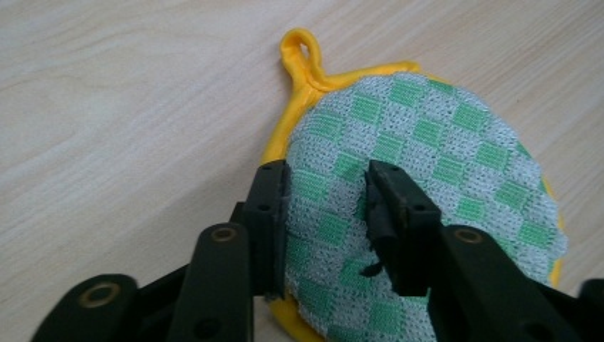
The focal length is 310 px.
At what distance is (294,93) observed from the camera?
13.2 centimetres

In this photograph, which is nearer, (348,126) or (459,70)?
(348,126)

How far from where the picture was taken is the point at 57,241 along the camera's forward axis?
113 millimetres

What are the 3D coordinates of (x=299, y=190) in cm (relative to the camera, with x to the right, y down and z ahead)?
(-0.1, 0.6, 9.7)

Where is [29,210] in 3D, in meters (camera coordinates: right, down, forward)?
(-0.100, 0.014, 0.113)

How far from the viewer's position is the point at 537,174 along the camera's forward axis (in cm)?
11.3

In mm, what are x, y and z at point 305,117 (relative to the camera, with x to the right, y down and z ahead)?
(1, -19, 108)

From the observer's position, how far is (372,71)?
0.453 feet

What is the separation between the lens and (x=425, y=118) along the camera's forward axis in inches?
4.65

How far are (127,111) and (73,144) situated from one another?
0.02 metres

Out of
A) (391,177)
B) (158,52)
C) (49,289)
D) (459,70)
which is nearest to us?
(391,177)

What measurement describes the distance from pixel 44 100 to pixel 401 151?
13.7 cm

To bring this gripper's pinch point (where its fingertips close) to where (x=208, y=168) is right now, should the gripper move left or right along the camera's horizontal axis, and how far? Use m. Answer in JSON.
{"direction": "left", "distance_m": 0.048}

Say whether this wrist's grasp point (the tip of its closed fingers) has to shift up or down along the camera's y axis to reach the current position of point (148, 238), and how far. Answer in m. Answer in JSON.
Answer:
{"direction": "down", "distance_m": 0.018}

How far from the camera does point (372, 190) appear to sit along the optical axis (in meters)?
0.09

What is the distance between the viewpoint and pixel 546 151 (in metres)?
0.15

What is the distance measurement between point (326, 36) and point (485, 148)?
0.09m

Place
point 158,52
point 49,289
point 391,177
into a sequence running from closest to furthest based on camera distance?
point 391,177 < point 49,289 < point 158,52

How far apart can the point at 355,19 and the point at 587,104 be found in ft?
0.43

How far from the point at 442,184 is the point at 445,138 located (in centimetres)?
2.3

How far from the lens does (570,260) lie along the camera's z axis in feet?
0.47

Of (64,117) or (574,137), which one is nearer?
(64,117)

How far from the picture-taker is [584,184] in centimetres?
15.4

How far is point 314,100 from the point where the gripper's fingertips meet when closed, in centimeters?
4.1

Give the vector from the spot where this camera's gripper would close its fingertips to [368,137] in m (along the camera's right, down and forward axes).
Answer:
(0.012, -0.018, -0.013)

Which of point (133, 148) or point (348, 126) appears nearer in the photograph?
point (348, 126)

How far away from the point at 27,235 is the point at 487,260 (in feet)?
0.48
